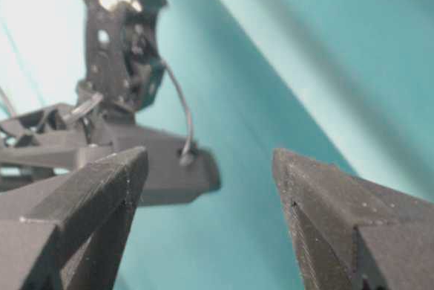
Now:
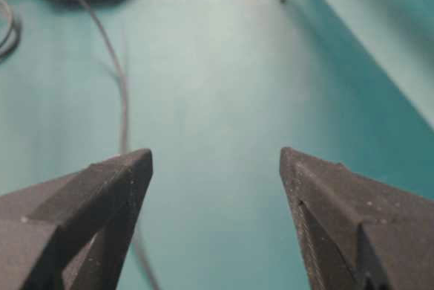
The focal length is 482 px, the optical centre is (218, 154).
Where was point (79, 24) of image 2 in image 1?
out of view
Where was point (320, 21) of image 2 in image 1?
[215, 27]
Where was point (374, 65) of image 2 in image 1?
[272, 81]
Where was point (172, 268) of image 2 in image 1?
out of view
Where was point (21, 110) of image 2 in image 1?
out of view
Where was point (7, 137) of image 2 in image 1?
out of view
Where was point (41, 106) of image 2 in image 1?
out of view
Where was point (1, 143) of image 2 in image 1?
out of view
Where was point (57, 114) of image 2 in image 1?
out of view
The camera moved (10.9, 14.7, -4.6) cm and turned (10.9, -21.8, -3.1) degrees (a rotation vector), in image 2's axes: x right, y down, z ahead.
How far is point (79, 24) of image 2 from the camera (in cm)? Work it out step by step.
Match in image 1: out of view, so can't triangulate
Depth by eye: about 64.0 cm
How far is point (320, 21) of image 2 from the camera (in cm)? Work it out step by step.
Match in image 1: (215, 27)
Lens distortion: small
With the camera's turn undone = (215, 27) rotated by (-10.9, 21.8, 3.1) degrees = (410, 122)
Shift in y = 122 - 21 = 101 px
Pixels from centre = 122 - 154 = -32 px
Depth = (focal length * move down - pixels from centre * move ahead) / shift = (482 * 14.7 - (-32) * (-4.6)) / 101 = (7085.4 - 147.2) / 101 = 6938.2 / 101 = 68.7 cm
